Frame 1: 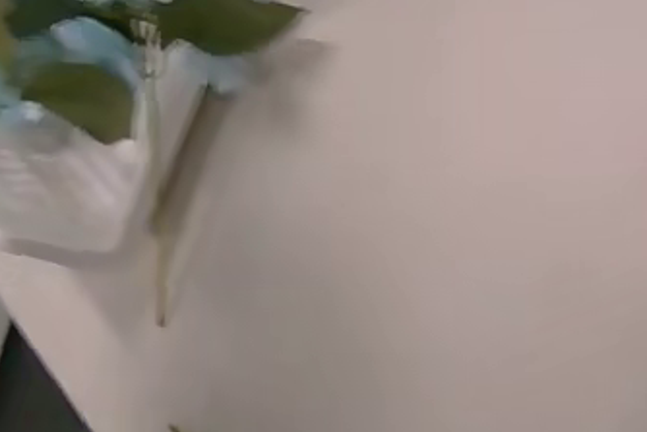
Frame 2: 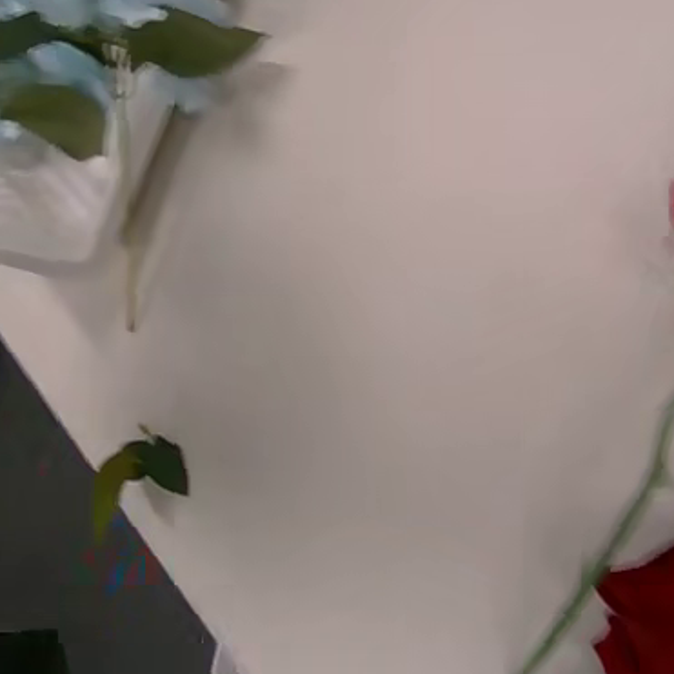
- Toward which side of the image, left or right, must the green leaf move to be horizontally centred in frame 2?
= right
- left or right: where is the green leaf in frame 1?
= left
